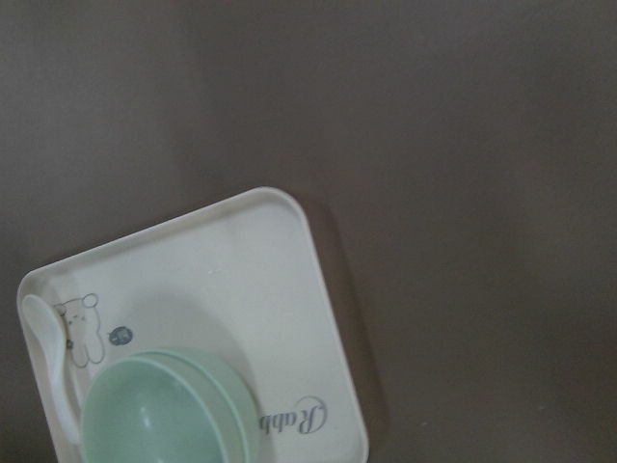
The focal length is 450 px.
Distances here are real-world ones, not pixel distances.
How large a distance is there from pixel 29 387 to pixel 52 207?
0.18 metres

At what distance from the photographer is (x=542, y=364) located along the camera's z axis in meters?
0.28

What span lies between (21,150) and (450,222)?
0.40m

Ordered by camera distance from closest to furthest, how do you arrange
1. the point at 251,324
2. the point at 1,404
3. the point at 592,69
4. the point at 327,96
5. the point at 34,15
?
the point at 592,69, the point at 327,96, the point at 251,324, the point at 34,15, the point at 1,404

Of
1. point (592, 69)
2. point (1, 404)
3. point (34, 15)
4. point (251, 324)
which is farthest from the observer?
point (1, 404)

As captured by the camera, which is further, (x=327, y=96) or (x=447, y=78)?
(x=327, y=96)

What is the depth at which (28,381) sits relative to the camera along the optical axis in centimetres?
44.3

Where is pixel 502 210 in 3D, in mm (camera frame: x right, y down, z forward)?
(120, -12, 278)

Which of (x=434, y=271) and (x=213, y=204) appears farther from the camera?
(x=213, y=204)

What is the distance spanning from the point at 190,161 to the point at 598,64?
283 millimetres

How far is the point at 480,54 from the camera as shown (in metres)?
0.28

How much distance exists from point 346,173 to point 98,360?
28.6 centimetres

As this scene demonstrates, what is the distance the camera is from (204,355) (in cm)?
32.2

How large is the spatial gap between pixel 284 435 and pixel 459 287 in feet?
0.57

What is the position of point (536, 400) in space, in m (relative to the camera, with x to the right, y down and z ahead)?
(0.142, 0.107, 0.279)

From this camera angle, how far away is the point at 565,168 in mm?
264

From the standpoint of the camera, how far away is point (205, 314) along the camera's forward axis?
360mm

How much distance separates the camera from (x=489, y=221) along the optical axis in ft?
0.92

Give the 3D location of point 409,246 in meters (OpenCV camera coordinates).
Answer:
(0.067, 0.011, 0.300)

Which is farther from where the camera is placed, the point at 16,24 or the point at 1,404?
the point at 1,404

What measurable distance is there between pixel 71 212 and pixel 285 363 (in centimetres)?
24.0

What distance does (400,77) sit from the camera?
0.29 metres

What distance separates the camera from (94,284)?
0.40 metres
